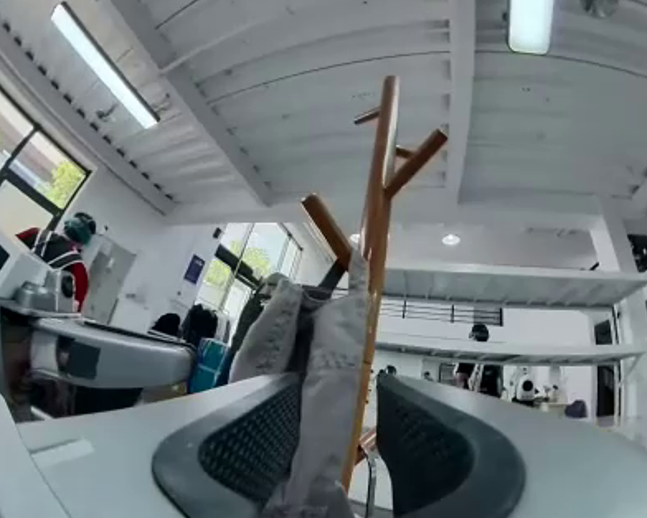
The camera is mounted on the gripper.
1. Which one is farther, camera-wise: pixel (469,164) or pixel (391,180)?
pixel (469,164)
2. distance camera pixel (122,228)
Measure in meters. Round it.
2.9
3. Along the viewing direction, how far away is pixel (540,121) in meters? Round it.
1.2
